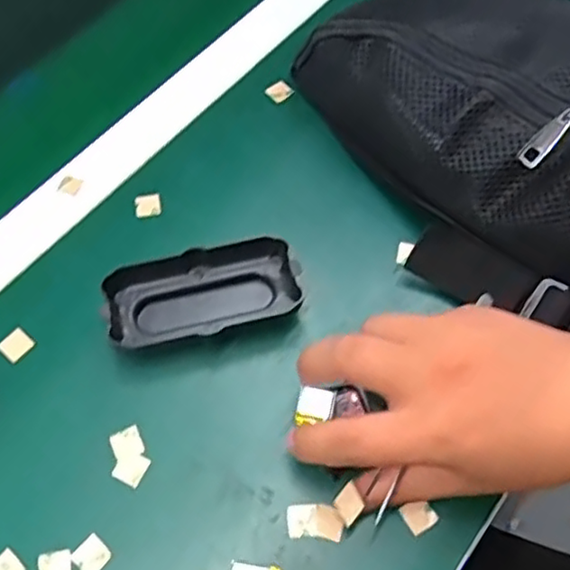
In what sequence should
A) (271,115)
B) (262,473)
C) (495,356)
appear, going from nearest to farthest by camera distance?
(495,356) → (262,473) → (271,115)

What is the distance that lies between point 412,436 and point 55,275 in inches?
9.38

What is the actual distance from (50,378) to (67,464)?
0.166ft

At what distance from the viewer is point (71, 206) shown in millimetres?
425

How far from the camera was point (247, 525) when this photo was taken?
13.41 inches

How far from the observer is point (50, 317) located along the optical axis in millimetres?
392

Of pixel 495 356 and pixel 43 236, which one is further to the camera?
pixel 43 236

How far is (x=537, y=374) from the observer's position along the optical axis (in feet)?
1.011

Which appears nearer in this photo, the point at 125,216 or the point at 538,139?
the point at 538,139

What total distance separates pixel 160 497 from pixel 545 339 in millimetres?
211

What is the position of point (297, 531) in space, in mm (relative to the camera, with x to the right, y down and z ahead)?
(6, 126, 339)

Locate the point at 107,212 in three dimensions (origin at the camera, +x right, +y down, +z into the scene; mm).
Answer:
(-116, -47, 429)

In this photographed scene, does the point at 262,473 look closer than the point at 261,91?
Yes

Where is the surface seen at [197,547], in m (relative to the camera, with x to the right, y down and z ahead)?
(-0.044, 0.133, 0.336)

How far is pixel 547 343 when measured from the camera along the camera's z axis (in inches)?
12.67

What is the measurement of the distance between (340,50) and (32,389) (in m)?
0.279

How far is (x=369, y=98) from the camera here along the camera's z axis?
1.352 ft

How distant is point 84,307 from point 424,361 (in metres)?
0.204

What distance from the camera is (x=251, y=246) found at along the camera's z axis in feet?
1.299

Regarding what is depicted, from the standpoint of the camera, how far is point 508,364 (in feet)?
1.004

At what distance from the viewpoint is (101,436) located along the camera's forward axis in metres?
0.360

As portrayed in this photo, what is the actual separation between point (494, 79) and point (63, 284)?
0.279 meters

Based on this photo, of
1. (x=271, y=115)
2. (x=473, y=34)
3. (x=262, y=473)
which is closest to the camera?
(x=262, y=473)
